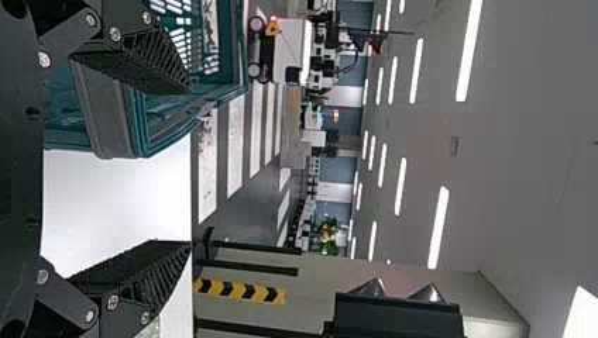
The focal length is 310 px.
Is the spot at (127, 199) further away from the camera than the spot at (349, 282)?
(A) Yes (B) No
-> (B) No
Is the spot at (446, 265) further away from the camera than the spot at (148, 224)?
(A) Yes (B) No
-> (A) Yes
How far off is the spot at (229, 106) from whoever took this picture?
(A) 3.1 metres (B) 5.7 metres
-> (A) 3.1 metres
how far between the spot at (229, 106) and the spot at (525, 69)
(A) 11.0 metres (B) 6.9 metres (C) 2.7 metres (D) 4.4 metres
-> (C) 2.7 metres
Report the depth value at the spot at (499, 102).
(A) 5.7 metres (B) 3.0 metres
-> (B) 3.0 metres
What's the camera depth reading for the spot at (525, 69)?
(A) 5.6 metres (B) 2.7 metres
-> (B) 2.7 metres
